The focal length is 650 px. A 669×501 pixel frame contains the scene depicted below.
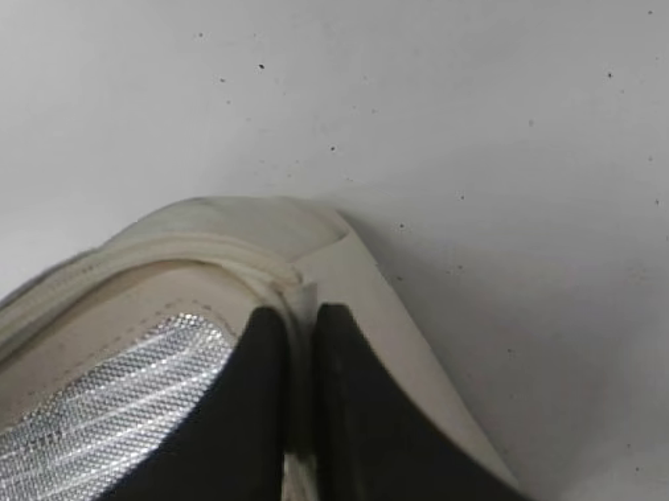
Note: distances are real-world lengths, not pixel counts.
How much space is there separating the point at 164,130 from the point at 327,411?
0.221 meters

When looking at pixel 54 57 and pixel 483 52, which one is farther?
pixel 54 57

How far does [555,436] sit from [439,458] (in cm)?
19.9

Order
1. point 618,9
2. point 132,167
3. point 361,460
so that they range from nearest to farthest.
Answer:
point 361,460 < point 618,9 < point 132,167

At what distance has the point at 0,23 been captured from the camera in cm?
30.2

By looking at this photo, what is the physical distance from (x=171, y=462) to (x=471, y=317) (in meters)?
0.198

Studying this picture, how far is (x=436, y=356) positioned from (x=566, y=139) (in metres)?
0.096

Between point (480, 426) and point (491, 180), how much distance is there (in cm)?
9.6

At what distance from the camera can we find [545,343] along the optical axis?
0.251 meters

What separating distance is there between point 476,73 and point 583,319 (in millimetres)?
101

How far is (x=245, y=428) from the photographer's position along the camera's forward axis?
3.12 inches

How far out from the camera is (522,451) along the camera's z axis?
25.6cm

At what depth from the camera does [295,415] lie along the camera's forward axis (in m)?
0.113

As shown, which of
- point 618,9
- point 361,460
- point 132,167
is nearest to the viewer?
point 361,460

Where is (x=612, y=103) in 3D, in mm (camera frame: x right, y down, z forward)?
(100, -53, 238)

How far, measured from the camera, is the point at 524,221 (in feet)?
0.818

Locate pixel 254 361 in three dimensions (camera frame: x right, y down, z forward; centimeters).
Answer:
(-1.2, 1.6, 9.5)

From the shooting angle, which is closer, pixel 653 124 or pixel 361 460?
pixel 361 460

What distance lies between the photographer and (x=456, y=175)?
25.4 cm

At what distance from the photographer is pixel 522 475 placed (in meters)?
0.257

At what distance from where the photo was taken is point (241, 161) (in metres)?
0.275

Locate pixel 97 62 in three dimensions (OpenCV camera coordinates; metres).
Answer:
(-0.108, -0.086, 0.290)
